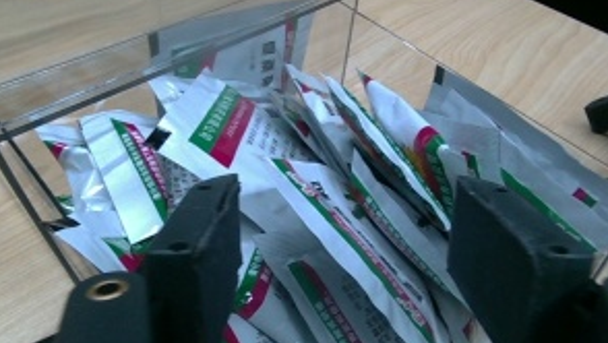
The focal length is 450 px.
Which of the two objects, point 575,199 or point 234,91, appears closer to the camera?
point 575,199

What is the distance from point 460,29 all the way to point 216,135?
332 mm

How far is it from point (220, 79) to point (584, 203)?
133 millimetres

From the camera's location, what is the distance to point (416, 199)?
0.439 ft

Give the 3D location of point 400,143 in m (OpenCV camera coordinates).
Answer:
(0.033, -0.010, 0.155)

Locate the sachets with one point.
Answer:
(350, 215)

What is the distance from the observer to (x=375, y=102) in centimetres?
17.4

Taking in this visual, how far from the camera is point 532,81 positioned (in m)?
0.357

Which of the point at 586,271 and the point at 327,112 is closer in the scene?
the point at 586,271

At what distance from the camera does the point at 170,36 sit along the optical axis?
0.560 feet

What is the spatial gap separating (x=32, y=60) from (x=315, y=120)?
23.5 cm

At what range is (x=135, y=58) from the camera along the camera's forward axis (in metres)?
0.161

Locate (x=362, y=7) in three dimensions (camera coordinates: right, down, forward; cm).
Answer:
(5.4, -15.2, 41.9)

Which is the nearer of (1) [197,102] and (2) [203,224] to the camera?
(2) [203,224]

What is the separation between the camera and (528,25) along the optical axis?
0.418 meters

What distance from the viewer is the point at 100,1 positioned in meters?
0.308

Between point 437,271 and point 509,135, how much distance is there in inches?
2.37

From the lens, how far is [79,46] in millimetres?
317
